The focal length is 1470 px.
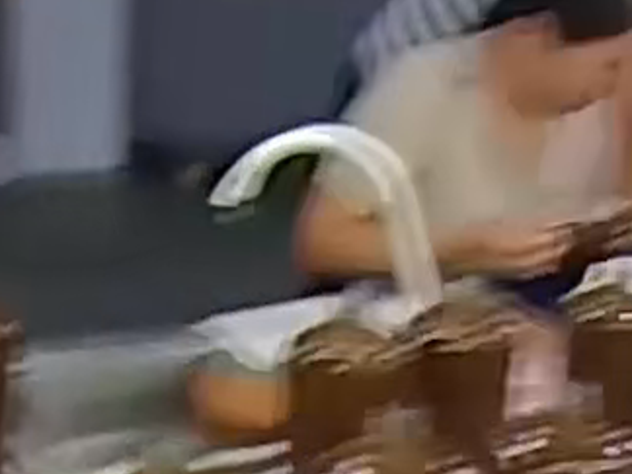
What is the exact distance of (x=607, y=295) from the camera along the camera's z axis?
47.63 inches

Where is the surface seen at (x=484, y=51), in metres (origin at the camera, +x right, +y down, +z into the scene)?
(0.196, -0.214, 1.726)

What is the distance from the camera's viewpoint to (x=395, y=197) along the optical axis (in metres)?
1.417

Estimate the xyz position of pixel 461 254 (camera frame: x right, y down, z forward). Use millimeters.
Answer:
(173, 21, 1750)

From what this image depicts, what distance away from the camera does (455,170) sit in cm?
175.0

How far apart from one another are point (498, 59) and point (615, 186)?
0.361m

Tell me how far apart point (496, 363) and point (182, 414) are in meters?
0.499

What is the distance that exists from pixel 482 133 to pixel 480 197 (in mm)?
79

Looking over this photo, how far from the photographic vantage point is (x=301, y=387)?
3.277ft

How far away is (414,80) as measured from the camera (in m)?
1.780

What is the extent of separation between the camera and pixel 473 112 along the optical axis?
5.698 feet

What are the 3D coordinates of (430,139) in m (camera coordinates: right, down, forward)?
(0.136, -0.115, 1.762)

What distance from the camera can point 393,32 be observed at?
2.139 meters

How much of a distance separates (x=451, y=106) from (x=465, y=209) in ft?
0.413

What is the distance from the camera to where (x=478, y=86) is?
1.735 meters

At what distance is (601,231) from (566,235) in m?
0.043

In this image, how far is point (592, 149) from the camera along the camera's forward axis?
1.969m

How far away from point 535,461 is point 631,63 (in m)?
1.214
